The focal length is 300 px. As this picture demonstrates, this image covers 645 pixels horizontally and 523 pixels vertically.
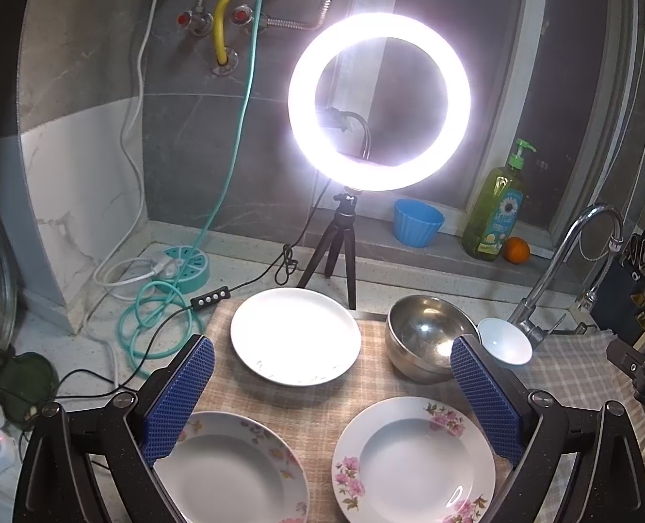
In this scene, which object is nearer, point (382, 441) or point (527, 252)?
point (382, 441)

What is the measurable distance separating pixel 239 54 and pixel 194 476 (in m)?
0.588

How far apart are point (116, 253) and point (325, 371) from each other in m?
0.437

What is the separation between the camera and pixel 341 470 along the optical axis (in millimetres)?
251

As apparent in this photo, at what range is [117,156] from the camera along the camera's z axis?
415 millimetres

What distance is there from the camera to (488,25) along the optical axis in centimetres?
42.0

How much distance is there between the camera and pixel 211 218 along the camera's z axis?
1.545 ft

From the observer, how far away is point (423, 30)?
279 millimetres

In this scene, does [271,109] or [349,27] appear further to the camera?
[271,109]

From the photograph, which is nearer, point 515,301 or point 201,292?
point 201,292

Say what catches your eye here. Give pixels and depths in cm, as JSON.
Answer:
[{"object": "tripod", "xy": [345, 210], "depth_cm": 45.3}, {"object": "plain white plate", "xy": [296, 335], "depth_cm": 43.1}, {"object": "white bowl", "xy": [504, 341], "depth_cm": 41.8}, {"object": "large steel bowl", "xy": [428, 340], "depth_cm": 42.4}, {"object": "checked cloth", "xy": [377, 386], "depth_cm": 37.6}]

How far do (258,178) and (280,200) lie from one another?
5.8 centimetres

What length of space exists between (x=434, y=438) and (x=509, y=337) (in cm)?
22.8

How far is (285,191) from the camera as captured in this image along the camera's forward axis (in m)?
0.535

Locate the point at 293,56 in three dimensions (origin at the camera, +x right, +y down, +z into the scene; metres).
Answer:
(-0.050, -0.327, 0.392)

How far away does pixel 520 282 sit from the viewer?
0.616 metres

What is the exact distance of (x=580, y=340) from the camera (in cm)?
49.6

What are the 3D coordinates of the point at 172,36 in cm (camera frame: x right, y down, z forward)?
(-27.0, -39.2, 36.1)
